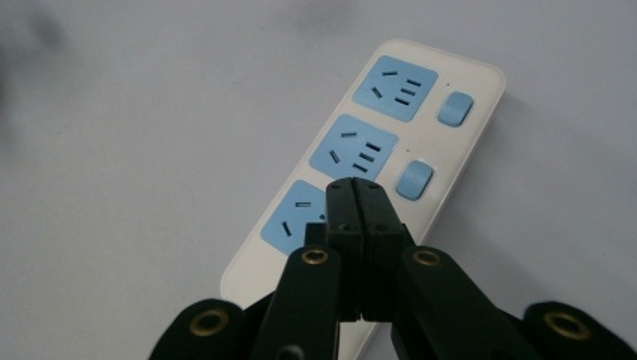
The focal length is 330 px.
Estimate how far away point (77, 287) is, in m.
0.20
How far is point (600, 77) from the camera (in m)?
0.17
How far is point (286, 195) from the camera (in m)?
0.16
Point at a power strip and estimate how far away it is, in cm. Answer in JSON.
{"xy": [376, 150], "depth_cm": 15.7}
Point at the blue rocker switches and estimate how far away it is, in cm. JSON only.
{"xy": [415, 180], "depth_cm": 14.6}
